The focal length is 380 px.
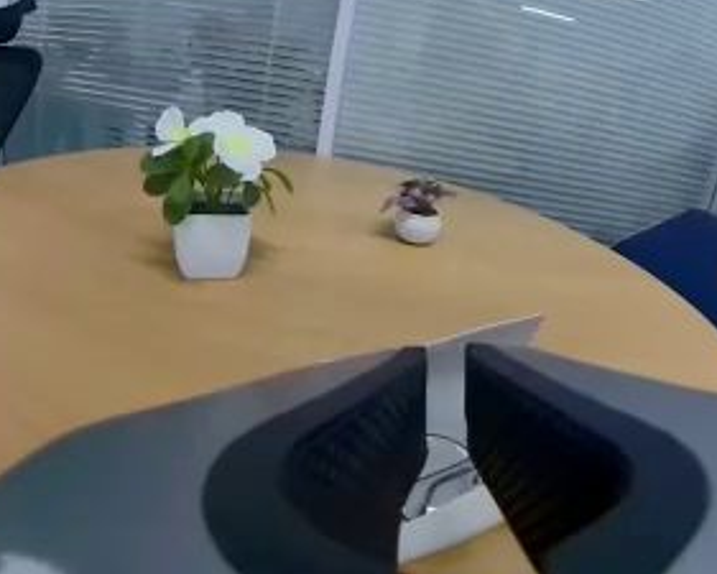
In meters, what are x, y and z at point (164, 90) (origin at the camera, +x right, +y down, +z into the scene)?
(-0.515, -0.459, 0.871)

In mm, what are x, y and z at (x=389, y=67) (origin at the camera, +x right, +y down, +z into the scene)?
(54, -490, 772)

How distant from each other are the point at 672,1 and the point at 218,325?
1.160 m

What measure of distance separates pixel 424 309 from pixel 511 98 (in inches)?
26.16

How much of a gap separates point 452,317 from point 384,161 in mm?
610

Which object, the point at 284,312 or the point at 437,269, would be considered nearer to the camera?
the point at 284,312

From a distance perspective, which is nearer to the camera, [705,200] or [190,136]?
[190,136]

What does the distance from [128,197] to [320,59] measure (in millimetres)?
536

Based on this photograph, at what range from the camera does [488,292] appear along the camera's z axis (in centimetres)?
42.0

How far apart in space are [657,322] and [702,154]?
813 mm

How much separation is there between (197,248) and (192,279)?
0.126 feet

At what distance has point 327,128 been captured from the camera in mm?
839

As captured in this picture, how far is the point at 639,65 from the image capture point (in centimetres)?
67.1

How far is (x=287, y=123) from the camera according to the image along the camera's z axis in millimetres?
873

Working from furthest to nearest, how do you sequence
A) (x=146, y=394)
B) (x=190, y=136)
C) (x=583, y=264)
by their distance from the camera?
(x=583, y=264)
(x=190, y=136)
(x=146, y=394)

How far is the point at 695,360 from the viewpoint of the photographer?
31.5 centimetres

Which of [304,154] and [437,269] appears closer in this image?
[437,269]

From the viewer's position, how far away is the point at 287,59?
796 millimetres

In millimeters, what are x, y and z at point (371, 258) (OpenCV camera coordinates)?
(14, -32, 460)

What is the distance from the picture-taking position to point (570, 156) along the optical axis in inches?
32.19

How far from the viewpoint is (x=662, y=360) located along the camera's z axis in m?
0.318

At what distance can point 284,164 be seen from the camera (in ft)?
2.518

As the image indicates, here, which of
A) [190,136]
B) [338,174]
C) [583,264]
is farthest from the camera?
[338,174]
